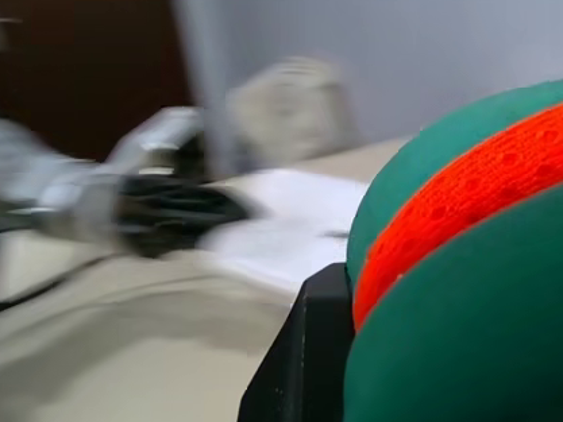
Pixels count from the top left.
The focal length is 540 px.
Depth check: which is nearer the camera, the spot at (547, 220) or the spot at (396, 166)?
the spot at (547, 220)
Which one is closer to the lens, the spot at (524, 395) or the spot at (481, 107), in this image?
the spot at (524, 395)
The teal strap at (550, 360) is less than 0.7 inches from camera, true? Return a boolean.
false
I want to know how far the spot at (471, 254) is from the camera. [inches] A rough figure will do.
approx. 2 inches
